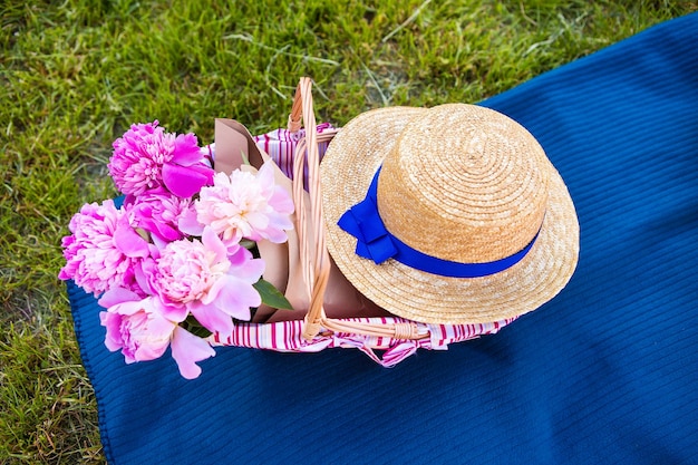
Not the length, the width: how wide is the hat crown near (464, 184)?
(A) 18.5 cm
(B) 12.2 cm
(A) 18.5 cm

Not the length, the width: how wide is the straw hat near (447, 213)?
(A) 33.5 cm
(B) 10.6 cm
(C) 6.0 cm
(D) 18.9 cm
(A) 33.5 cm

Not the length, the width: how wide is the wicker basket near (319, 270)?
(A) 36.5 cm
(B) 18.8 cm
(A) 36.5 cm

Not the length, the width: how wide is the bouquet of peonies near (175, 248)?
(A) 24.4 cm
(B) 48.0 cm
(C) 94.4 cm
(D) 185.6 cm
(A) 24.4 cm

How far away from the viewer does the straw hat near (447, 213) sit?
(A) 102.6 cm
(B) 48.3 cm
(A) 102.6 cm

